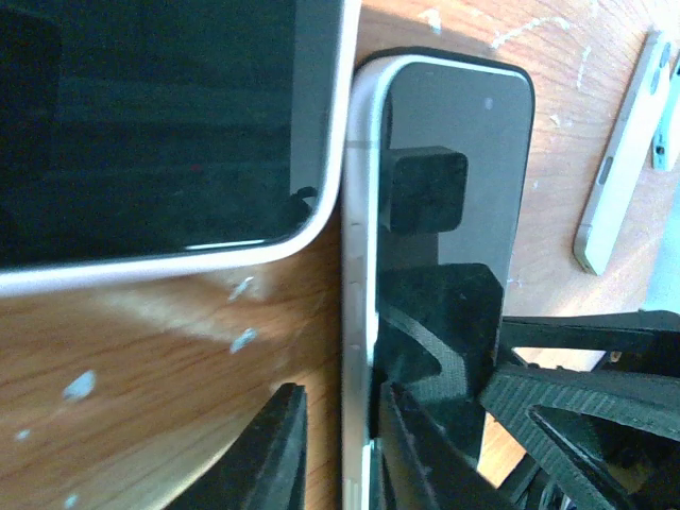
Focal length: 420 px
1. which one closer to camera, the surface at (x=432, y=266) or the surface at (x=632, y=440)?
The surface at (x=432, y=266)
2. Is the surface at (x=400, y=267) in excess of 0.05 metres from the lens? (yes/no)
Yes
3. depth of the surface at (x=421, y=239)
~0.095 metres
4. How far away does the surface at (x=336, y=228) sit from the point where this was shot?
~0.099 metres
